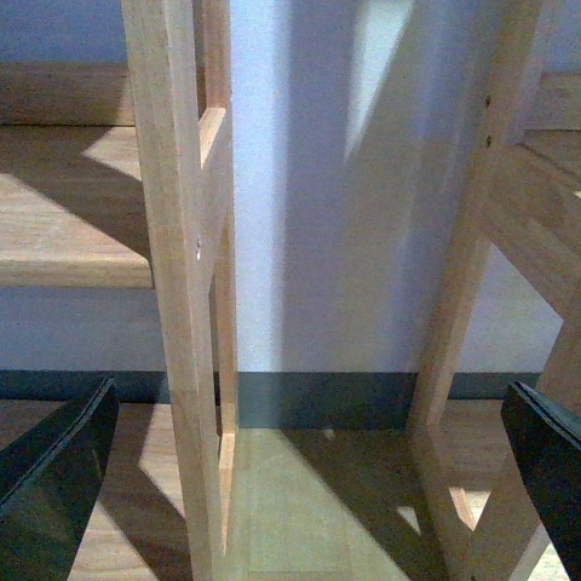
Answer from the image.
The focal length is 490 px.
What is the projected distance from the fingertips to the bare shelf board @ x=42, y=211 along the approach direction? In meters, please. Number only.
0.206
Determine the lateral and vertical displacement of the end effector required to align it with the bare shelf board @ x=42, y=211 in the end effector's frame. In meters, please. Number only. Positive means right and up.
-0.145, -0.033
